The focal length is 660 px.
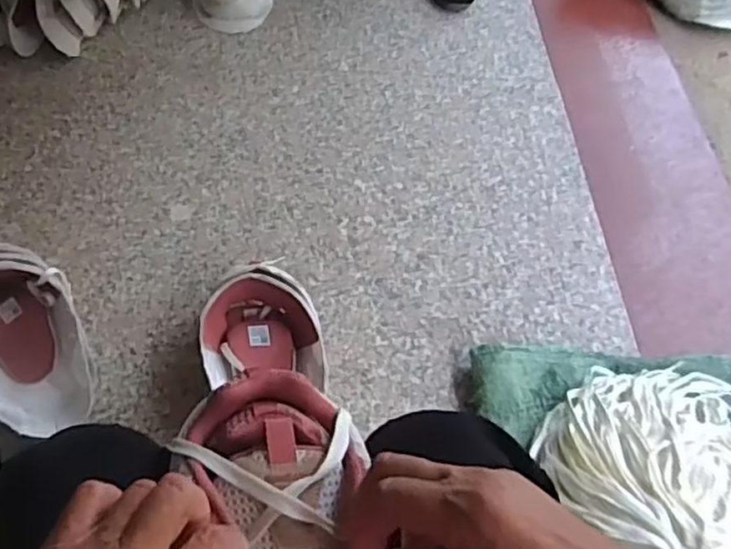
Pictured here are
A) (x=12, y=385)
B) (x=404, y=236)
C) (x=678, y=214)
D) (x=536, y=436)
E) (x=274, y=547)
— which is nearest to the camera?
(x=274, y=547)

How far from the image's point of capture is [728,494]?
2.794ft

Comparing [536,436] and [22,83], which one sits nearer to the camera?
[536,436]

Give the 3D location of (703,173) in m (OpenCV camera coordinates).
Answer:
(0.515, -0.174, 1.156)

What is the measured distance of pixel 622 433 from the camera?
2.791ft

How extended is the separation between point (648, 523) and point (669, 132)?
2.237 feet

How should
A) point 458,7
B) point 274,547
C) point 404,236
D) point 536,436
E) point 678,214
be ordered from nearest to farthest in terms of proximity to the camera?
point 274,547 < point 536,436 < point 404,236 < point 678,214 < point 458,7

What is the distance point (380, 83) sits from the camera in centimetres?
116.8

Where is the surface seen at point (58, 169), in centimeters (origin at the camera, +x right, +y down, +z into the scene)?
(-49.2, -16.5, 97.5)

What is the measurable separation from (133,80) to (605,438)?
2.871 feet

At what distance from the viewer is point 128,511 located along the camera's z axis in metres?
0.315

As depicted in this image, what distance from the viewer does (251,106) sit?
1.098 meters

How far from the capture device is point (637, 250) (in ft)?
3.752

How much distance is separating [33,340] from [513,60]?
953 mm

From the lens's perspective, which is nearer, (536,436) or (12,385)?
(12,385)

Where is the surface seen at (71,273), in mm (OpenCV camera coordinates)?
(-421, -1, 892)

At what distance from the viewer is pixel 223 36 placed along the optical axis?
1185 mm

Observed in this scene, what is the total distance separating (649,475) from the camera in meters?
0.805

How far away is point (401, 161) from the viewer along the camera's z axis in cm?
108.7

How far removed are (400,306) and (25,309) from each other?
50.1cm

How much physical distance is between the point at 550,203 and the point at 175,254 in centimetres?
57.7

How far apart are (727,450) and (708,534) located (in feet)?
0.495

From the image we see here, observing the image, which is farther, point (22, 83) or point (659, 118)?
point (659, 118)
